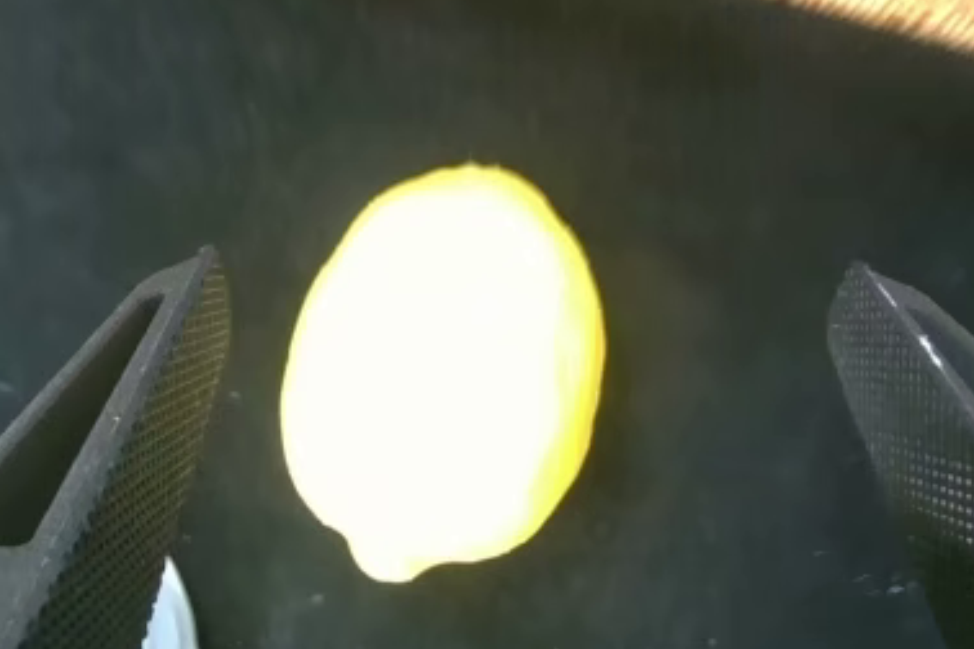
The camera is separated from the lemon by 16.4 centimetres.
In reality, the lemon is 6.9 centimetres wide.
